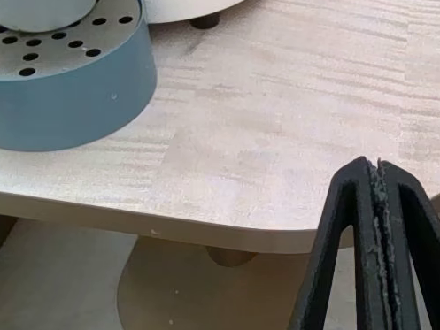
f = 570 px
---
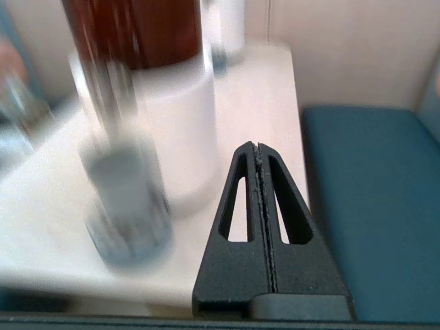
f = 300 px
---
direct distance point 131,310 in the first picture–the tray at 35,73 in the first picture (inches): 32.2
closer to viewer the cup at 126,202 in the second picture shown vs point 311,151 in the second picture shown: cup at 126,202 in the second picture shown
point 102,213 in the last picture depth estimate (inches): 17.8
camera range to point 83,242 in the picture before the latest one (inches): 46.9
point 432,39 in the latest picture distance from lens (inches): 47.1
